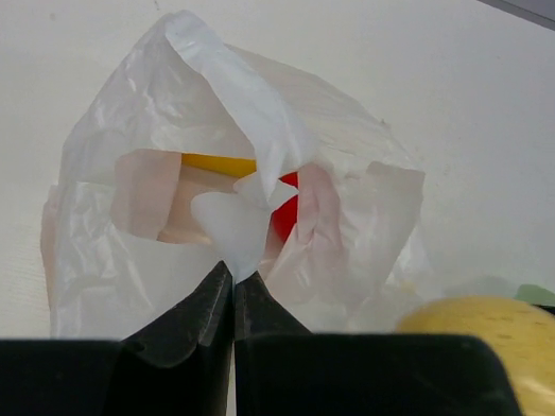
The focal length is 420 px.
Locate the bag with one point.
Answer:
[162,228]

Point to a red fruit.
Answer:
[285,209]

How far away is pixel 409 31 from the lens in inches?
22.37

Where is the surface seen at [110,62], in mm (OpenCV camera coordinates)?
(-168, -147, 412)

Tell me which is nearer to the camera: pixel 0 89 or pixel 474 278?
pixel 0 89

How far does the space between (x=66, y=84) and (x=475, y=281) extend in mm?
481

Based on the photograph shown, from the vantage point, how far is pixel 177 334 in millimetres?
79

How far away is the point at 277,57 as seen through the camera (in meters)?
0.481

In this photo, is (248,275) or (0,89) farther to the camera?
(0,89)

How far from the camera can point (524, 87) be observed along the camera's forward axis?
0.612 meters

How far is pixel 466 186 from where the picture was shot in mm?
517

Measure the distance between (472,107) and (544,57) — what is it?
0.635 feet

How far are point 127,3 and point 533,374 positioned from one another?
1.550ft

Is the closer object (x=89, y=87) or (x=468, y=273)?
(x=89, y=87)

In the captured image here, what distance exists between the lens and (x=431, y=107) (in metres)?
0.538

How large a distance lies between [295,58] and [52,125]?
274mm

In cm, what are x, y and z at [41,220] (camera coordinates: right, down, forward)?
(-20.4, 1.0, 34.5)

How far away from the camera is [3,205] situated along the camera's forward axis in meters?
0.339

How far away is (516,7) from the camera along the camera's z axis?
26.54 inches
